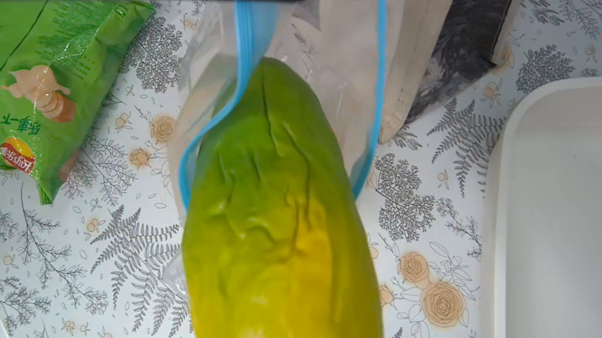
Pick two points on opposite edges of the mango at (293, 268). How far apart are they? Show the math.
True size ≈ 4.3 cm
Edge pixels: (188, 291), (369, 252)
Apparent size = √((369 − 188)² + (291 − 252)²) = 185 px
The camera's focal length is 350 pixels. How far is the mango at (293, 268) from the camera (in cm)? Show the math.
Depth = focal length × true size ÷ apparent size = 350 × 4.3 ÷ 185 = 8.1 cm
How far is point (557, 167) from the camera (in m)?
0.354
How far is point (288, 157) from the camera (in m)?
0.088
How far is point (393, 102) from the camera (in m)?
0.328
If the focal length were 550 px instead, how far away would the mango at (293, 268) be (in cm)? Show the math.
Depth = focal length × true size ÷ apparent size = 550 × 4.3 ÷ 185 = 12.8 cm
